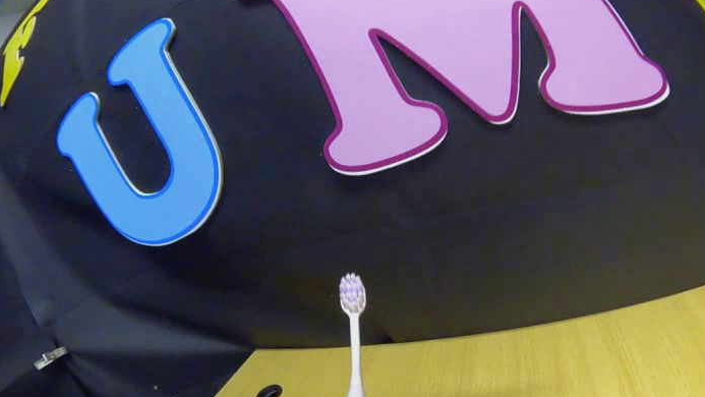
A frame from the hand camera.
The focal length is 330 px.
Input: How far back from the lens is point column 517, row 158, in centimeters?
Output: 28.7 centimeters
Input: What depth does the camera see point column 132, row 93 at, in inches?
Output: 12.9 inches
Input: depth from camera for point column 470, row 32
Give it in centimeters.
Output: 24.4 centimeters
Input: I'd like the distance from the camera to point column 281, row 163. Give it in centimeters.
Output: 34.5 centimeters
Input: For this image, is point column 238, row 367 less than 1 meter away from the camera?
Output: yes
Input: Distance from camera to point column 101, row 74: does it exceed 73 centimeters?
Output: no
